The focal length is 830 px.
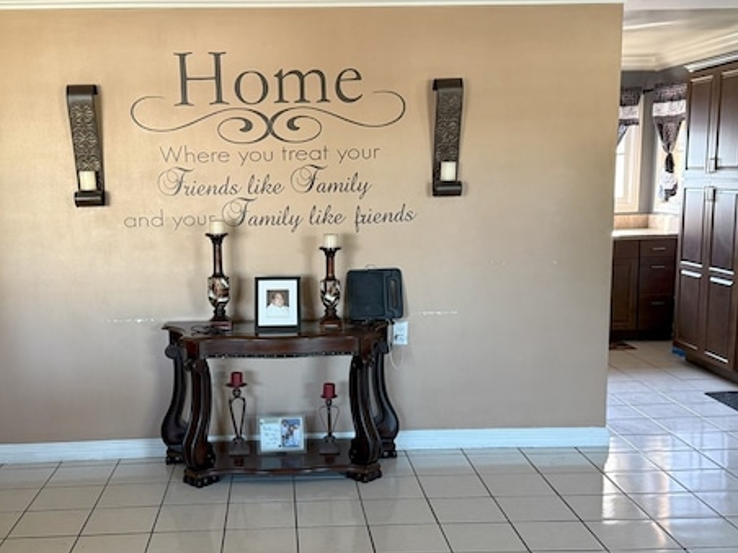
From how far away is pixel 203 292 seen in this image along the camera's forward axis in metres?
4.06

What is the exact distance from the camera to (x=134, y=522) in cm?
334

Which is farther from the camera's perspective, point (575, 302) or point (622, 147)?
point (622, 147)

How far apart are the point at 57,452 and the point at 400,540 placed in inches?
75.3

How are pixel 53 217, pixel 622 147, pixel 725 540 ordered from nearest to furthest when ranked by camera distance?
pixel 725 540 → pixel 53 217 → pixel 622 147

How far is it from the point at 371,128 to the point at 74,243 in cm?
155

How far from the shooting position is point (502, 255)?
166 inches

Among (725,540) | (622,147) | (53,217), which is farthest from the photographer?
(622,147)

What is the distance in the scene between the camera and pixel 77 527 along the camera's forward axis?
329 centimetres

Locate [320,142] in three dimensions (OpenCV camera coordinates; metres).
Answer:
(-0.24, -0.65, 4.06)

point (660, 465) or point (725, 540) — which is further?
point (660, 465)

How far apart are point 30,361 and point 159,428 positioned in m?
0.72

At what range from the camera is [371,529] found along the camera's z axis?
330 centimetres

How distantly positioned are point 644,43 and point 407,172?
325 cm

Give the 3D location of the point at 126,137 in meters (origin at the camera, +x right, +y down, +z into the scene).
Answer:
(-1.16, -0.66, 3.94)

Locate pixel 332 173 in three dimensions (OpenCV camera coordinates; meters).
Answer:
(-0.18, -0.50, 4.08)

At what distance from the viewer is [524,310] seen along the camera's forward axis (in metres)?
4.27

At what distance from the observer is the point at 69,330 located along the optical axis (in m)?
4.00

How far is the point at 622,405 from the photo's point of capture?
5.16 m

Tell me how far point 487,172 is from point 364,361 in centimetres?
114

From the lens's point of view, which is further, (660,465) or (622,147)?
(622,147)

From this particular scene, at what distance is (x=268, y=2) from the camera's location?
3.94 m

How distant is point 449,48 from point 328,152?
0.76 meters
